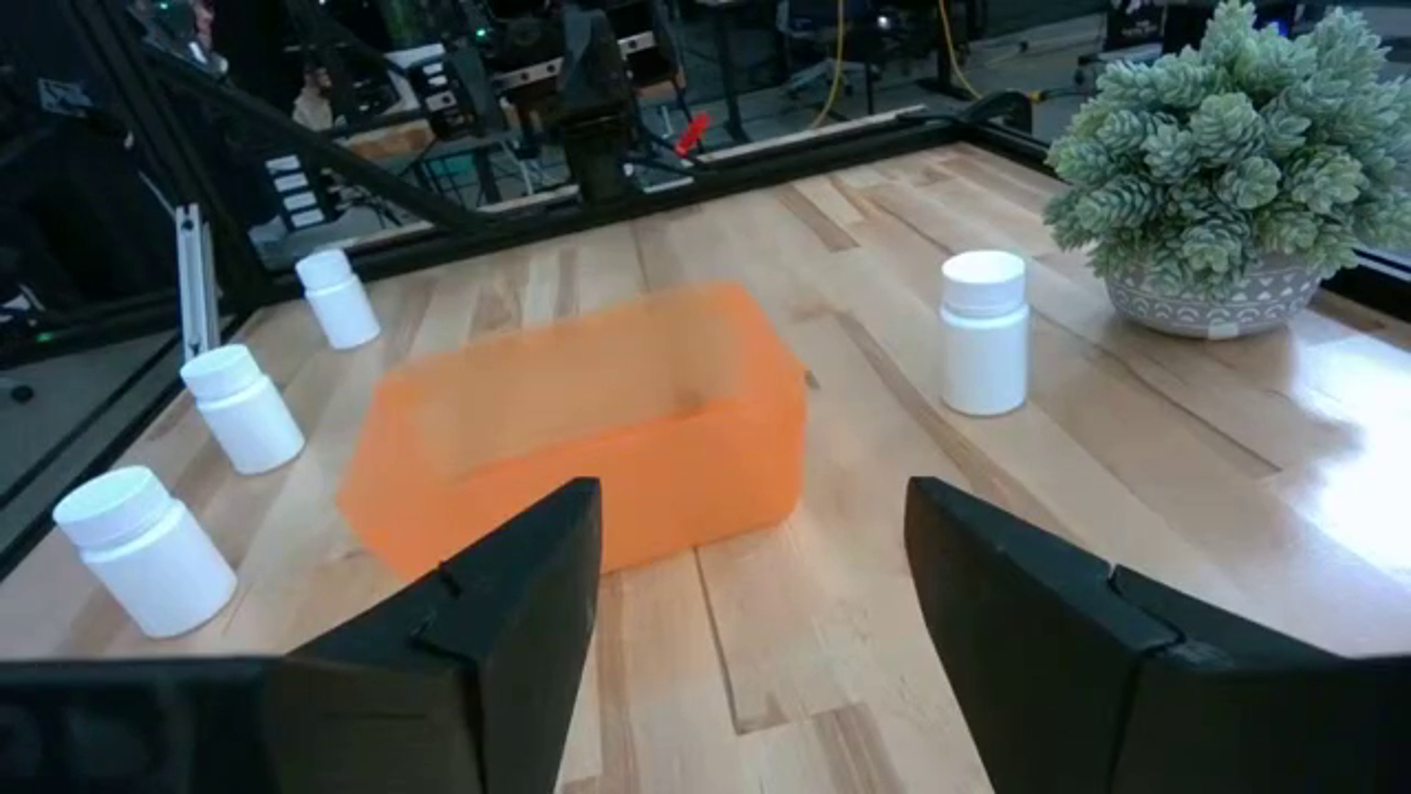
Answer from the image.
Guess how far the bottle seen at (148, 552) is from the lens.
11.9 inches
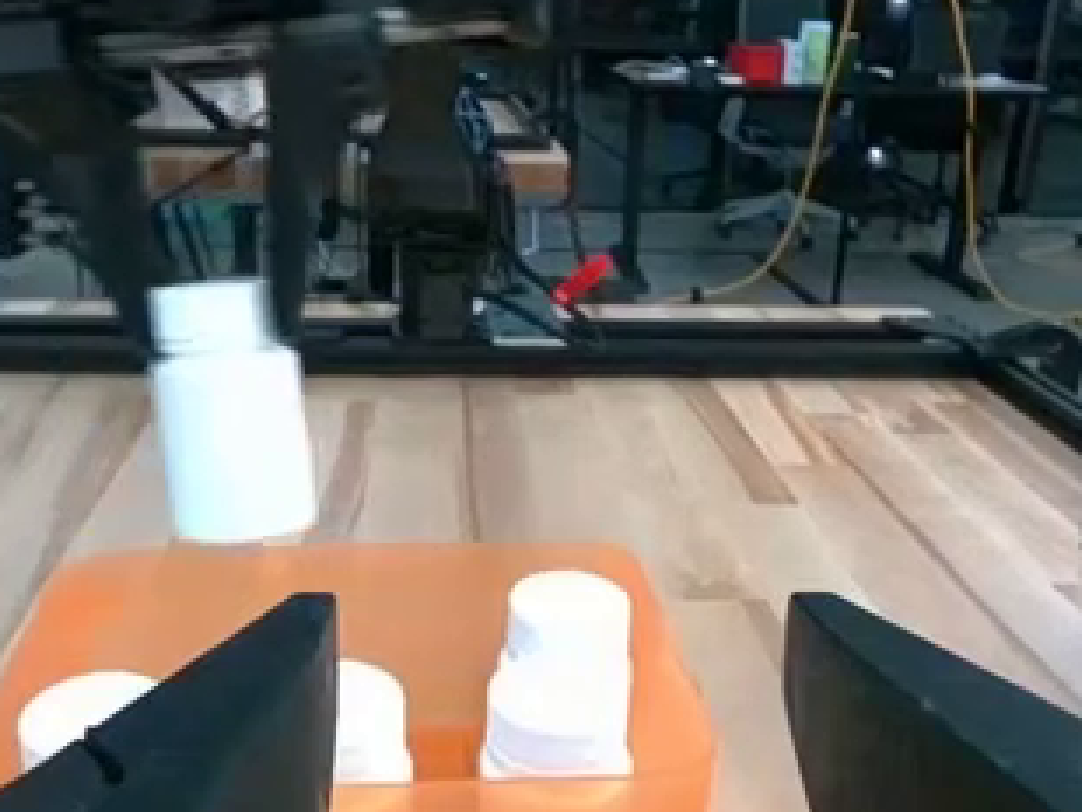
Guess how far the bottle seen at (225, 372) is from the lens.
11.7 inches
